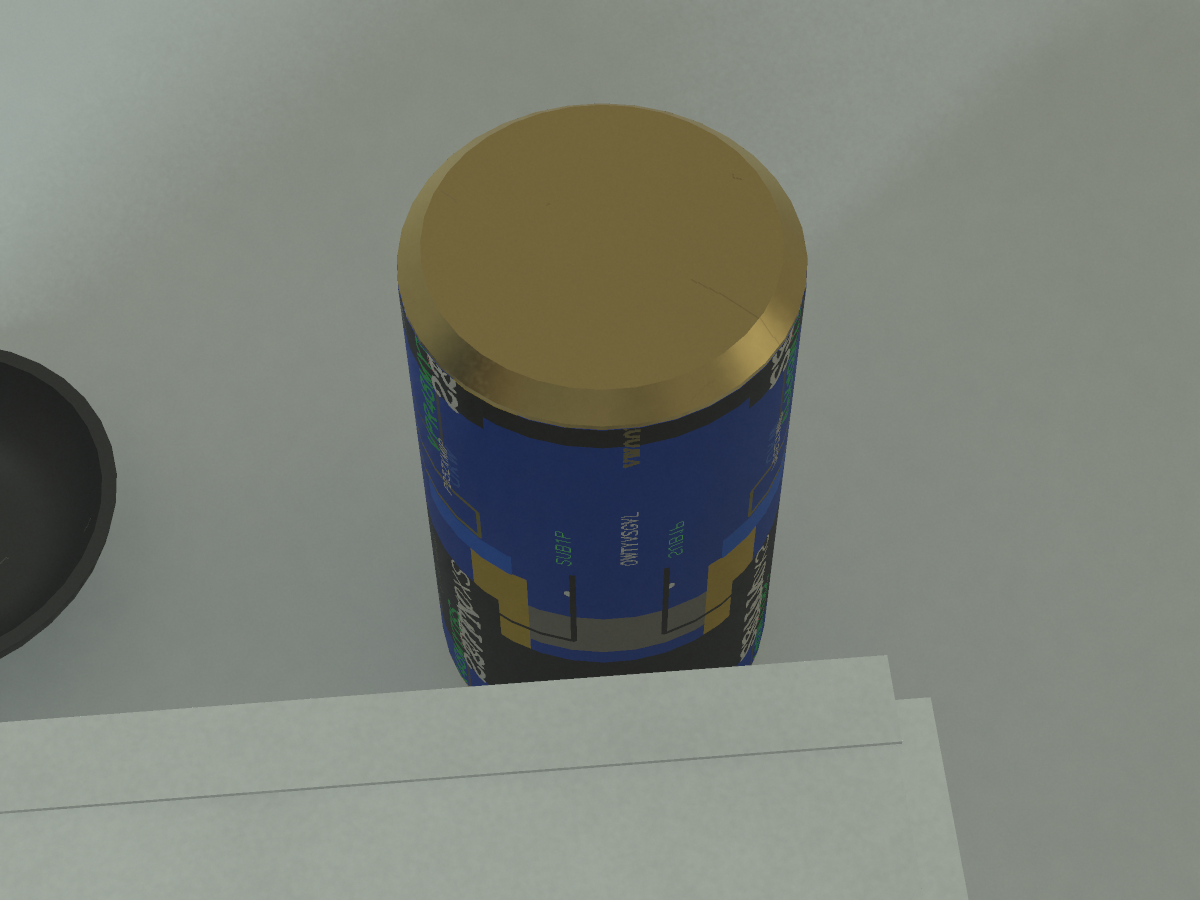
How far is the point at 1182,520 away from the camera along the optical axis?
459 mm

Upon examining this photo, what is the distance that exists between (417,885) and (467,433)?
15.6cm

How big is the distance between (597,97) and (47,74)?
13.5 centimetres

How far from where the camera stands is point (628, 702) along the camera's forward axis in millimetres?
205

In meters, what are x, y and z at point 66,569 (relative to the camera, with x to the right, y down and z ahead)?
(-0.109, 0.024, 0.442)

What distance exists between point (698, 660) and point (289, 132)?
0.188 metres

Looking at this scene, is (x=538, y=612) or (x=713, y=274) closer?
(x=713, y=274)

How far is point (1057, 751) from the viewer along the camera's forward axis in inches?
16.90

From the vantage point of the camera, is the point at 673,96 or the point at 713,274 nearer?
the point at 713,274

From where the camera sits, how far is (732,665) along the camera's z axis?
0.419 metres

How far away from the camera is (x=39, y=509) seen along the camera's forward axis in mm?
456

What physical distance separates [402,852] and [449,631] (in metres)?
0.229

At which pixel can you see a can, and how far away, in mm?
(601, 391), 329 mm

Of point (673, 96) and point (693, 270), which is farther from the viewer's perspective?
point (673, 96)

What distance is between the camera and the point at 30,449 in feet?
1.509

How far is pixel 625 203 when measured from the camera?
34.9 cm

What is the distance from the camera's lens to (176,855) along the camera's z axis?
19.7cm

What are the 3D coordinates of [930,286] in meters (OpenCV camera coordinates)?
(0.075, -0.037, 0.493)
